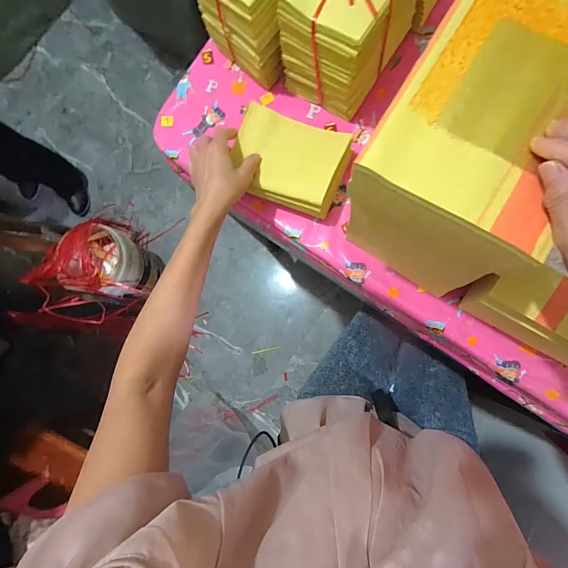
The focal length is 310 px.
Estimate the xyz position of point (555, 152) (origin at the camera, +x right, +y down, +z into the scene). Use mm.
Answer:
(191, -91, 216)

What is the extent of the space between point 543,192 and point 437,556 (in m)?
0.260

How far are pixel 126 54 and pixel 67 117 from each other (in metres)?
0.369

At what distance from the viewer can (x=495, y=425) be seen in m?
0.868

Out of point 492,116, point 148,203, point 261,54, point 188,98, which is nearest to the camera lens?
point 492,116

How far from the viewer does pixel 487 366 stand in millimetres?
418

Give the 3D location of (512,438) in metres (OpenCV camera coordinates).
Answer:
(0.612, 0.416, 0.782)

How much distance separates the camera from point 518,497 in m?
0.673

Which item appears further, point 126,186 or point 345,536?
point 126,186

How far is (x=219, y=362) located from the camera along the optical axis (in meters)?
1.242

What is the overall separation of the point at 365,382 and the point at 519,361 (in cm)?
26.4

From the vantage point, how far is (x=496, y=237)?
0.227 m

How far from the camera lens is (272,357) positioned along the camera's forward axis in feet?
4.007

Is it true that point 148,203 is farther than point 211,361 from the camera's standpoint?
Yes

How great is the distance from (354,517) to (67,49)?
200.4 cm

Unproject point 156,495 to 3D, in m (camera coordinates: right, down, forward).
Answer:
(-0.093, 0.157, 0.228)

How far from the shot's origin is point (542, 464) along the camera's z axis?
64.6 centimetres

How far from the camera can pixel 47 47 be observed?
151.9 centimetres

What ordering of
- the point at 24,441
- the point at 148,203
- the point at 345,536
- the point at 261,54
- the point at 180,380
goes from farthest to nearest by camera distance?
the point at 148,203 > the point at 180,380 > the point at 24,441 > the point at 261,54 > the point at 345,536

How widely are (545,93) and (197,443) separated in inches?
39.43

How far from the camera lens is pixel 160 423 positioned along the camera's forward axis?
29.9cm

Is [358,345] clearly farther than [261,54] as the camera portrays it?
Yes

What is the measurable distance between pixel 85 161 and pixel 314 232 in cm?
140.8
